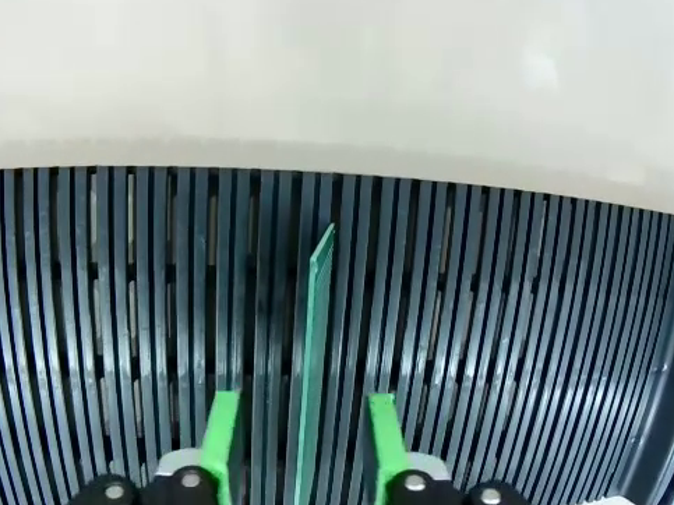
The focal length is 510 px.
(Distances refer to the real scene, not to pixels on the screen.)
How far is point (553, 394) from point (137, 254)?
0.685ft

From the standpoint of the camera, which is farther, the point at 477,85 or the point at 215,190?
the point at 477,85

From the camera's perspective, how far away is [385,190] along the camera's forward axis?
0.646 feet

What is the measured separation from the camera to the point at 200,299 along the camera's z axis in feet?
0.627

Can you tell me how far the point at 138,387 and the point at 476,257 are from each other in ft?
0.515

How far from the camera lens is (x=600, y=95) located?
0.763 feet

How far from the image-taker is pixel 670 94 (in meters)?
0.242

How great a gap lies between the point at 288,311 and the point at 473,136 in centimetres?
11.7

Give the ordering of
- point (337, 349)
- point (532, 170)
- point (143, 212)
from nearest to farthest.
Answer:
point (143, 212)
point (337, 349)
point (532, 170)

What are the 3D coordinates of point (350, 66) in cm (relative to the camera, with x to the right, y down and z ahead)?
(0.7, -8.1, 20.7)

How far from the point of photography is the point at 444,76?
21.6 centimetres

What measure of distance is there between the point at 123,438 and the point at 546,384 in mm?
205

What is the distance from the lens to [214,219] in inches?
7.47

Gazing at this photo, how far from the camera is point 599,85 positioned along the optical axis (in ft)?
0.759

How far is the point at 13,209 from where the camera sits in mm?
168

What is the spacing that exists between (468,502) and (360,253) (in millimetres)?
118

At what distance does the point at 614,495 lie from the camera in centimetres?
29.0

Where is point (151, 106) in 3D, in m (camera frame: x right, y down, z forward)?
(-0.077, -0.063, 0.195)

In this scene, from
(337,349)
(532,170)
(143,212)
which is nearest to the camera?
(143,212)

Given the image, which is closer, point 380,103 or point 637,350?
point 380,103

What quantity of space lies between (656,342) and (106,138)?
0.301 m

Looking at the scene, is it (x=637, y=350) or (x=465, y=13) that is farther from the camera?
(x=637, y=350)

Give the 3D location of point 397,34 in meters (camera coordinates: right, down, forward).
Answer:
(0.028, -0.098, 0.208)
